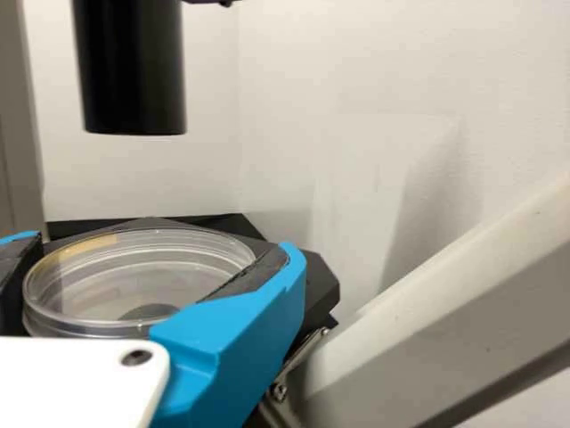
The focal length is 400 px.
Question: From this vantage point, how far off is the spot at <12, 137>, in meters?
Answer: approx. 0.255 meters

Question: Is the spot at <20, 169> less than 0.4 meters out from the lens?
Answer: yes

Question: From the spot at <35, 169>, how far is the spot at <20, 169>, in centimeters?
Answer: approx. 0.8 centimeters

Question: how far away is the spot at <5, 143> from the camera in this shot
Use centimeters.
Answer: approx. 25.3 centimeters

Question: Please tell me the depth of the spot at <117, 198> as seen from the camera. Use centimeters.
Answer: approx. 66.9 centimeters

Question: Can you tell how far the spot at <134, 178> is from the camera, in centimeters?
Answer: approx. 67.3 centimeters

